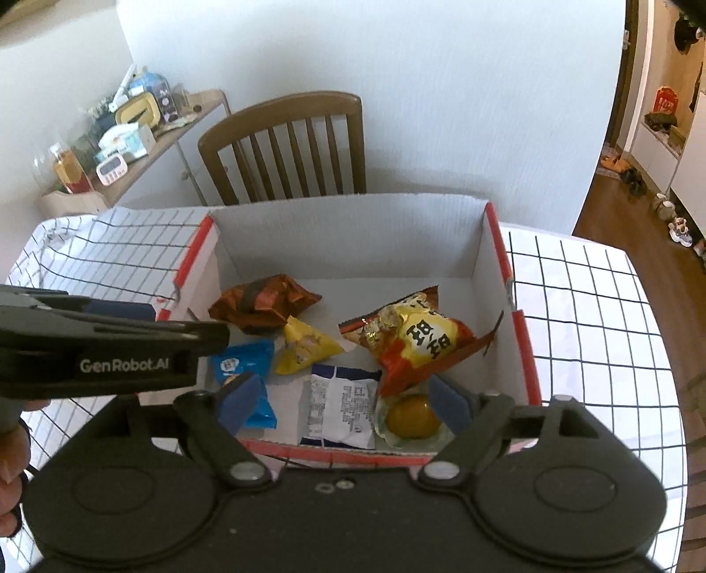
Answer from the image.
Of the spot at pixel (610, 178) and the spot at pixel (384, 432), the camera is closer to the spot at pixel (384, 432).
The nearer to the camera, of the spot at pixel (354, 258) and the spot at pixel (171, 106), is the spot at pixel (354, 258).
The distance between the camera and the spot at pixel (407, 201) comes out to 11.2 inches.
Of the spot at pixel (521, 297) and the spot at pixel (501, 46), nearest the camera position is the spot at pixel (521, 297).
